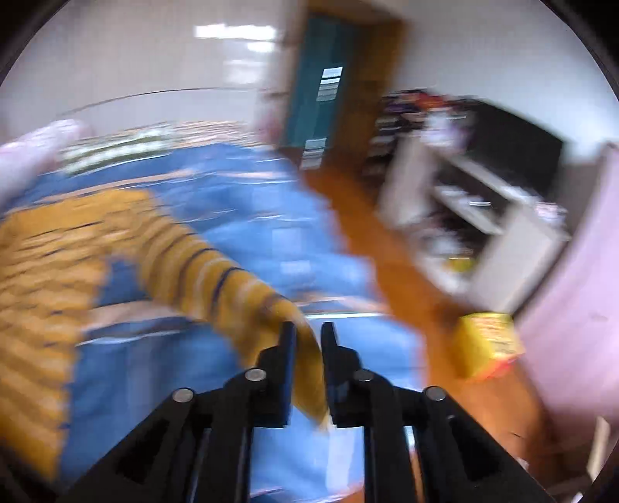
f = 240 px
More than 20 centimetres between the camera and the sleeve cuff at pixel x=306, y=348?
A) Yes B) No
B
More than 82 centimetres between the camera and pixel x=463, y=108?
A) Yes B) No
A
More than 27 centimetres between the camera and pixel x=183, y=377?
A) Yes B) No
B
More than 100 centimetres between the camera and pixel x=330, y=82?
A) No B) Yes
B
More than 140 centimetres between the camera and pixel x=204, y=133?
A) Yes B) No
B
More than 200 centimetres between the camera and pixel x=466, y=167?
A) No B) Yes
A
